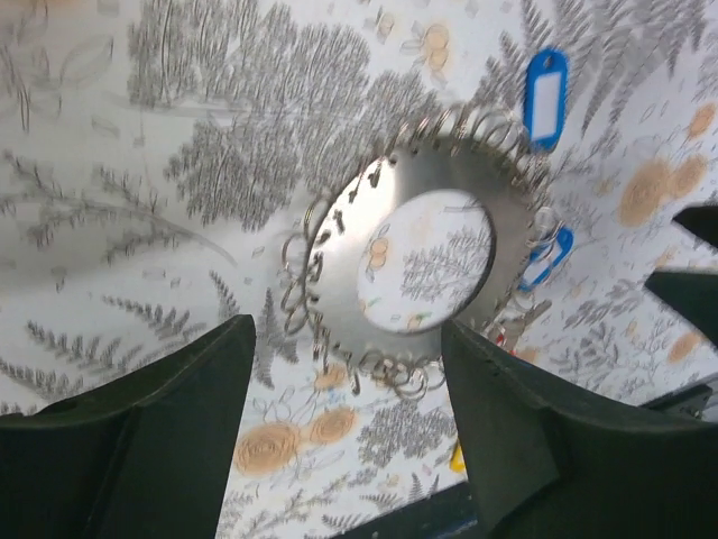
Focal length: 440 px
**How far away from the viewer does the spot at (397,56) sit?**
About 0.182 m.

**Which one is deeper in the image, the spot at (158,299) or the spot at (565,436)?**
The more distant is the spot at (158,299).

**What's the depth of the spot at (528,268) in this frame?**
About 0.276 m.

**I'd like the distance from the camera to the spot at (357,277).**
Estimated at 0.226 m.

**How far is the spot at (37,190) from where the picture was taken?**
About 0.152 m from the camera.

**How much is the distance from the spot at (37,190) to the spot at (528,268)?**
Around 0.255 m.

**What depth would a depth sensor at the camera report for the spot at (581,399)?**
0.079 m from the camera.

